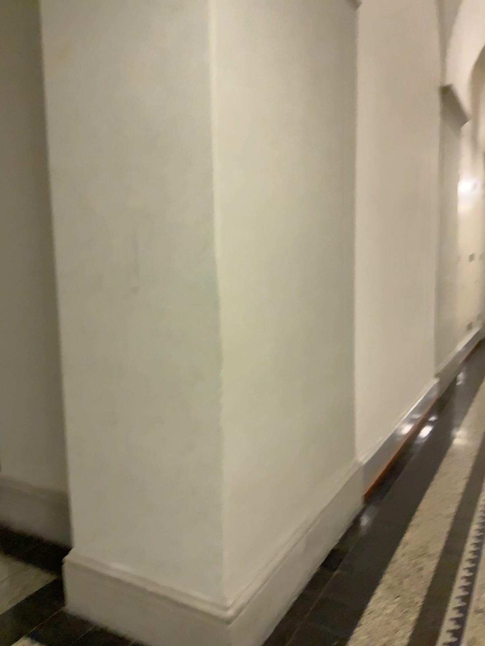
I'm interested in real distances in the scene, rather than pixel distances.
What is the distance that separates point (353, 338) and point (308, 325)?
1038 millimetres

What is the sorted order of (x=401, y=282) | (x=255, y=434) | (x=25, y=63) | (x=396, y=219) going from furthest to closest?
(x=401, y=282) > (x=396, y=219) > (x=25, y=63) > (x=255, y=434)

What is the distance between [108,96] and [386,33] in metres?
2.16

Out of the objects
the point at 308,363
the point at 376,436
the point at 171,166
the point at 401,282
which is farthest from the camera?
the point at 401,282

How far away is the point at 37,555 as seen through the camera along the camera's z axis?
2.66 m

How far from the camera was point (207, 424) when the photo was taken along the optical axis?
1855 mm

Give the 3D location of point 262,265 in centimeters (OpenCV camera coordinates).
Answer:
(8, -19, 196)

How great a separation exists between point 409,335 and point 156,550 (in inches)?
122

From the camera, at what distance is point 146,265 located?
191 centimetres

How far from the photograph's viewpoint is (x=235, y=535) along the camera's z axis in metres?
1.93

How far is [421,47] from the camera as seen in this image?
3.29 m

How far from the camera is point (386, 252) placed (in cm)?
341

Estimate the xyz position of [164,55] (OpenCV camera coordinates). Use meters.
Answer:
(-0.25, -0.86, 1.77)

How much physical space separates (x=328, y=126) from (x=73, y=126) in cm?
124

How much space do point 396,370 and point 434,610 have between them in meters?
2.19

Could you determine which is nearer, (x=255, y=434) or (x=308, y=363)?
(x=255, y=434)

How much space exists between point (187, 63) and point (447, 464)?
3.25 m

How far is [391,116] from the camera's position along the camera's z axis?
132 inches

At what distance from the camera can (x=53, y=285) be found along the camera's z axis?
111 inches

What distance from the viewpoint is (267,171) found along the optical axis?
6.38 feet

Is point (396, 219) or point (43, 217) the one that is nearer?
point (43, 217)

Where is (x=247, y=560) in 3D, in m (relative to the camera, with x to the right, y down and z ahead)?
(0.02, 0.95, 2.08)

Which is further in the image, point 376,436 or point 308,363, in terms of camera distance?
point 376,436
